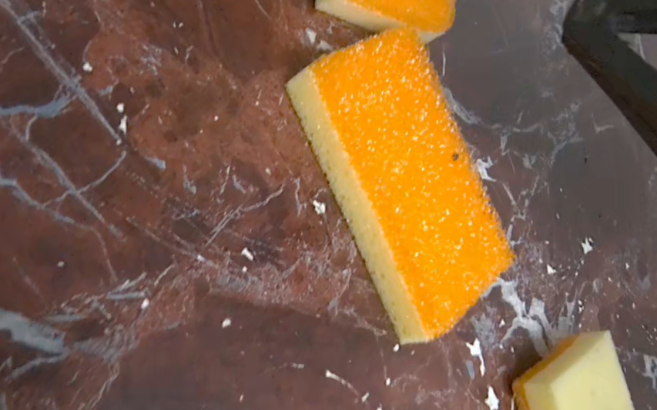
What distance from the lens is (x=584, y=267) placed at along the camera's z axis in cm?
35.5

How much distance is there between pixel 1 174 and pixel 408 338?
0.545 ft

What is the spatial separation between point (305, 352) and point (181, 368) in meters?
0.053

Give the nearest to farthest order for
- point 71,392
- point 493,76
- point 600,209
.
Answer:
point 71,392
point 493,76
point 600,209

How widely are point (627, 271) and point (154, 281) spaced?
34.3 cm

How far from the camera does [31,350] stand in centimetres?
12.8

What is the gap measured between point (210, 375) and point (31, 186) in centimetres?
8.0

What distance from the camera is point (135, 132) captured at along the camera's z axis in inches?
6.65

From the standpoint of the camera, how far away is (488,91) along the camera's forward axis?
329mm

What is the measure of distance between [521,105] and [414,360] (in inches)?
7.14

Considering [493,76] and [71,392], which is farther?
[493,76]

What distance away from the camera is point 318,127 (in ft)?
0.716

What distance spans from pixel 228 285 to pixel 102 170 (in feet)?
0.185

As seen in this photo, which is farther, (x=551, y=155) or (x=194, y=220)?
(x=551, y=155)

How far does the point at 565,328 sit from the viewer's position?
32.4 cm

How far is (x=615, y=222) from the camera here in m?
0.398

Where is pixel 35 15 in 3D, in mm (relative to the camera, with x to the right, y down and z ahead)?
(-92, -56, 155)

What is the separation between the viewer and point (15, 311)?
0.128 metres

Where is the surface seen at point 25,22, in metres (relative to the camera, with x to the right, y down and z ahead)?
(-0.094, -0.054, 0.152)

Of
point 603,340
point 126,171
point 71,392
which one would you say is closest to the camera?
point 71,392

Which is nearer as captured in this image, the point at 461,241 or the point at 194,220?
the point at 194,220

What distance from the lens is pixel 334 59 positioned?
220 mm

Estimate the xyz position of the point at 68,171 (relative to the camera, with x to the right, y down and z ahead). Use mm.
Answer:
(-80, -10, 149)
